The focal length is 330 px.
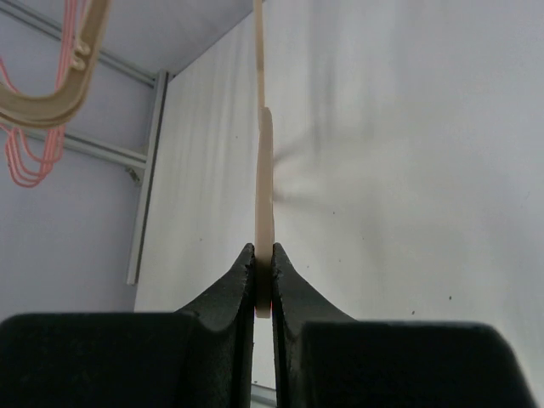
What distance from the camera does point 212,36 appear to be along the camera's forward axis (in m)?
0.815

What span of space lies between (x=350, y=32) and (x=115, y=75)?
695 mm

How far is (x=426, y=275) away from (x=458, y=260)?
3.3 cm

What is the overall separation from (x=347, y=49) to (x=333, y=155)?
0.159 metres

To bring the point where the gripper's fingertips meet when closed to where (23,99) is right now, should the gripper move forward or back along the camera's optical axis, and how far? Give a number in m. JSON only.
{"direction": "forward", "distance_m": 0.095}

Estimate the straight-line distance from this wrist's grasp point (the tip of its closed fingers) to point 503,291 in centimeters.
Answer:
23.9

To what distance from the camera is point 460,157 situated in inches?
12.78

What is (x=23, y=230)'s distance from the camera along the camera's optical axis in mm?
674

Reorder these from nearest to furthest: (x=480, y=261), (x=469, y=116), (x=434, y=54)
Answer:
(x=480, y=261), (x=469, y=116), (x=434, y=54)

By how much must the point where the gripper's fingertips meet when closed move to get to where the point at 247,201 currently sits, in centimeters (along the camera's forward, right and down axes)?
(40.3, -3.6, -2.8)

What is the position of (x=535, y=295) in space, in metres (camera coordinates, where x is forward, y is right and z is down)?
(0.259, 0.207, 0.070)

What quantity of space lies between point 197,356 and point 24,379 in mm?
16

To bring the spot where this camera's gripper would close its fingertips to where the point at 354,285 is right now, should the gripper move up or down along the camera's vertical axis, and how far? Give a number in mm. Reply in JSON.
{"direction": "down", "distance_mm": 68}

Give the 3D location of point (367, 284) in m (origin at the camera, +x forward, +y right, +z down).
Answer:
(0.364, 0.105, 0.085)

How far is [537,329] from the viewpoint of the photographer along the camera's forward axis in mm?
253

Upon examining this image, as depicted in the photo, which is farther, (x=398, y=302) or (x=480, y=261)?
(x=398, y=302)

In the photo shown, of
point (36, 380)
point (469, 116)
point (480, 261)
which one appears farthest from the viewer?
point (469, 116)

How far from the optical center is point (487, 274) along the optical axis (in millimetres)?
285

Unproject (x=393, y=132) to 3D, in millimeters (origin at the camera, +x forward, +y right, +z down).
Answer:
(385, 142, -87)

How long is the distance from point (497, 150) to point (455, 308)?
0.490 ft

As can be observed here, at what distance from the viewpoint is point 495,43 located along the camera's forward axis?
32.6 cm

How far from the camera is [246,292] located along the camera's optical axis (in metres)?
0.093

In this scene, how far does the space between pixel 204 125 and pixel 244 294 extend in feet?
2.239

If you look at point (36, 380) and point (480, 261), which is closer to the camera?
point (36, 380)

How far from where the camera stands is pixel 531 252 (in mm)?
267

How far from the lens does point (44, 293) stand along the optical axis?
684mm

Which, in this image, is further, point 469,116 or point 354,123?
point 354,123
